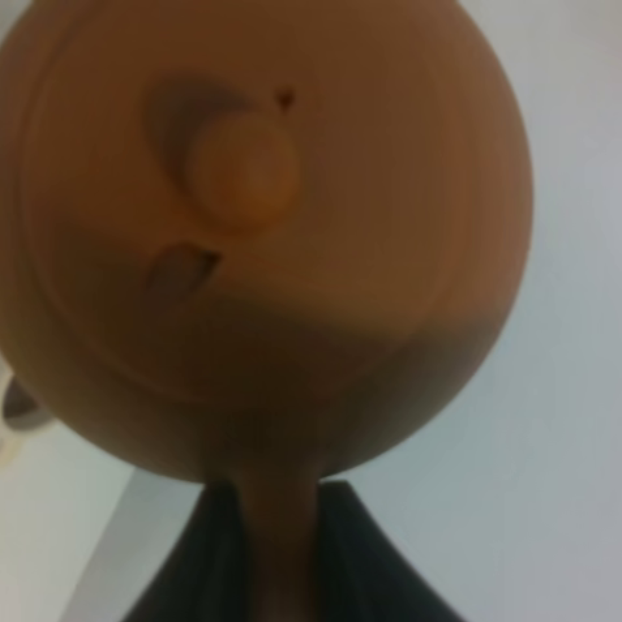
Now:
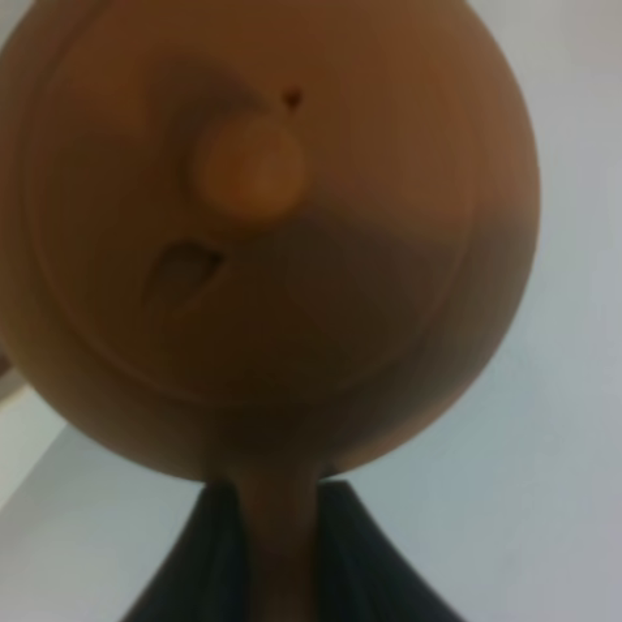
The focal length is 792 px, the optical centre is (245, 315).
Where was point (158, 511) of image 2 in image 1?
hidden
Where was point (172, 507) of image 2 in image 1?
hidden
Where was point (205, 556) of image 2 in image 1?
on the gripper
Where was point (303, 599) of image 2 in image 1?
on the gripper
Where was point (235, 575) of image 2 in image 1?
on the gripper
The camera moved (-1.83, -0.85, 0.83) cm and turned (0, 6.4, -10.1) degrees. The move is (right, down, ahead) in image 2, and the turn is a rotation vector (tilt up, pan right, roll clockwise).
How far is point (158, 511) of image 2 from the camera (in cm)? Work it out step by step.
Match in image 1: hidden, so can't triangulate
Estimated depth ≈ 43.8 cm
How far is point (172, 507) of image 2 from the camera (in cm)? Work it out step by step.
Match in image 1: hidden, so can't triangulate
Estimated depth ≈ 43.5 cm
